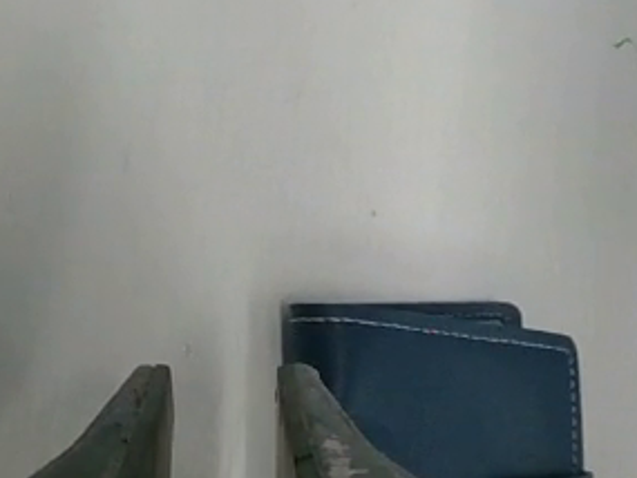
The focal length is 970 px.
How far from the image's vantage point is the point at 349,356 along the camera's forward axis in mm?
196

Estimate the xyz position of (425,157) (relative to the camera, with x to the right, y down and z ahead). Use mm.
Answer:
(25, -20, 238)

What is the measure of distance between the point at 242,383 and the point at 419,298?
5.4 centimetres

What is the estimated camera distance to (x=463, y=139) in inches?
9.74

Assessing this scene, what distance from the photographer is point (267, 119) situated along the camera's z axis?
20.9cm

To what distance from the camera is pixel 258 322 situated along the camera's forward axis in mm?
199

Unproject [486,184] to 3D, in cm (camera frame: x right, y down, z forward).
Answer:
(4.2, -1.4, 25.0)

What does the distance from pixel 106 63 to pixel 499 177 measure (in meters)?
0.11

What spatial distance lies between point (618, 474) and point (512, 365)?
68 millimetres

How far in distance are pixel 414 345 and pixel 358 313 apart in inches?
0.56

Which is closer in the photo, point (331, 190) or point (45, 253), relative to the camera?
point (45, 253)

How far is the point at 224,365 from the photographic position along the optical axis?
19.3 centimetres

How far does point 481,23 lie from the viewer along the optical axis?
258mm

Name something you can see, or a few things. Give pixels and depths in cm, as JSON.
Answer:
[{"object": "card holder", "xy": [436, 398], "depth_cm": 20.7}]

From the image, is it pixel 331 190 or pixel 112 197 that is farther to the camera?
pixel 331 190

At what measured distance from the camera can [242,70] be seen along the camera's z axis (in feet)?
0.68

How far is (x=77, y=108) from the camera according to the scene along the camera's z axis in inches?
7.09

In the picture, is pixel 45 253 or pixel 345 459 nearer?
pixel 345 459
